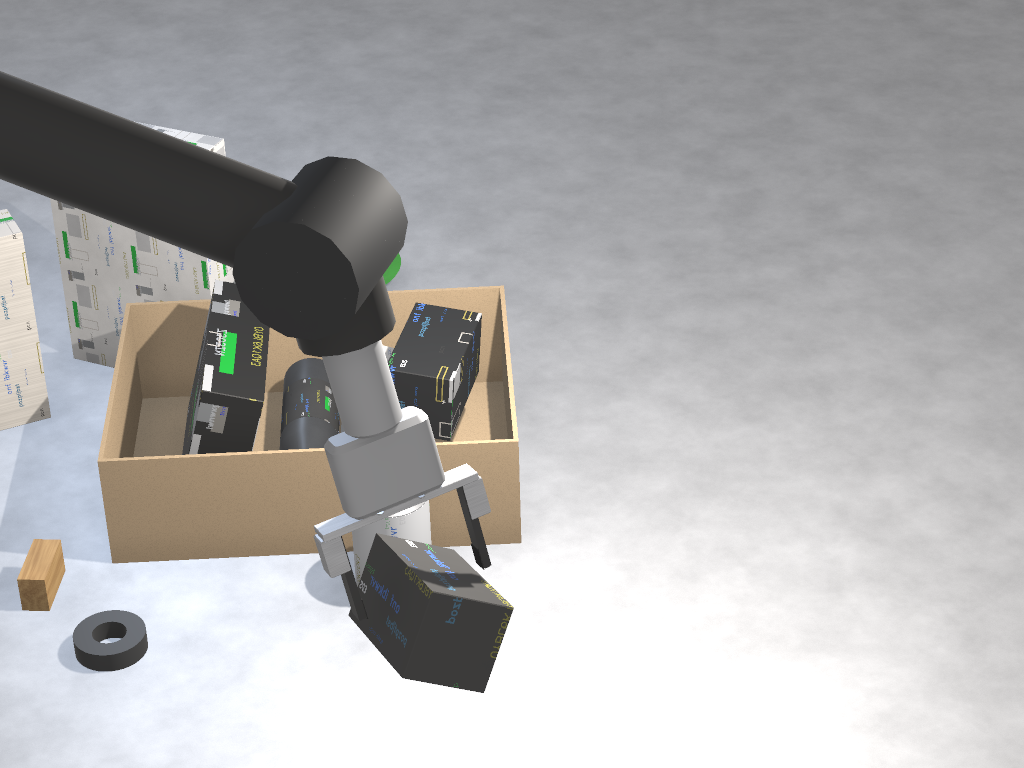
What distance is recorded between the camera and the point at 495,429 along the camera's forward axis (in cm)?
243.8

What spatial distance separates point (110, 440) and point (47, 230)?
0.665 m

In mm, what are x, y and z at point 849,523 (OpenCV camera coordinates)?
(333, 138, 2284)

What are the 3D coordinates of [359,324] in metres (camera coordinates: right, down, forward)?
(-0.109, -0.043, 1.656)

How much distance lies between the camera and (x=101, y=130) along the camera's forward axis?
1.643 meters

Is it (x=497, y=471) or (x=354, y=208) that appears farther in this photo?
(x=497, y=471)

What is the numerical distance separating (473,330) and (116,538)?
1.339 ft

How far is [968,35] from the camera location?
327.1 cm

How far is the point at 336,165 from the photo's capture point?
65.86 inches

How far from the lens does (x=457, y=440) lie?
2.422 m

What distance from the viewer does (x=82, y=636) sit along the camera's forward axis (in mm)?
2132

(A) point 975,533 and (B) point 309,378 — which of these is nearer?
(A) point 975,533

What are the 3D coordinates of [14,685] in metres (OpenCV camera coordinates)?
(-0.452, 0.274, 2.104)

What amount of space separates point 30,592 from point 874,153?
1.303 metres

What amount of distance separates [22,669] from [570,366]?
2.369ft

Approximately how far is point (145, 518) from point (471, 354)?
0.364m

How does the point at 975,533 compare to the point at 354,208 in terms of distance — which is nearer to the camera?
the point at 354,208

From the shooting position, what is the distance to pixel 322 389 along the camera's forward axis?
7.896 ft

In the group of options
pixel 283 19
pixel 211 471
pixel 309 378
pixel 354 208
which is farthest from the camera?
pixel 283 19

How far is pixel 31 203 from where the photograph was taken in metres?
2.908

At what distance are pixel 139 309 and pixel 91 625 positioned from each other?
1.404 feet

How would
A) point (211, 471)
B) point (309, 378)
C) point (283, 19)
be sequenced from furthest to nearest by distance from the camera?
point (283, 19), point (309, 378), point (211, 471)

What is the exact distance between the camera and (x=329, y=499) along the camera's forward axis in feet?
7.319
